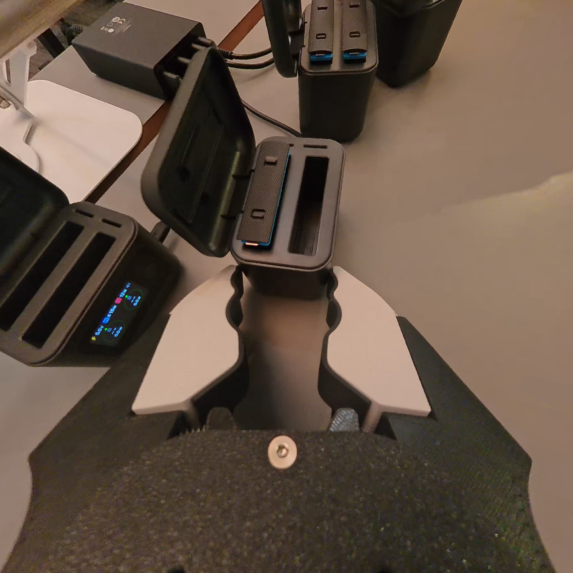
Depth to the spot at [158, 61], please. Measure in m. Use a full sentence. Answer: The depth of the spot at [158, 61] is 0.198 meters.
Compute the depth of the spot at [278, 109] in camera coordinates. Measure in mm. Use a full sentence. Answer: The camera sees the spot at [278, 109] at a depth of 206 millimeters.
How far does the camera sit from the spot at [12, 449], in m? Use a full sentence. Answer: The camera is separated from the spot at [12, 449] by 0.133 meters.
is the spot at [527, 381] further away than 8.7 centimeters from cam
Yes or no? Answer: Yes.
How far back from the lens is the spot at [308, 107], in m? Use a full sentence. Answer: The range from the camera to the spot at [308, 107] is 0.164 meters.
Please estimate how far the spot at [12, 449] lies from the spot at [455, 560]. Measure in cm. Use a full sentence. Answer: The vector from the spot at [12, 449] to the spot at [455, 560] has a length of 20.8 centimeters.
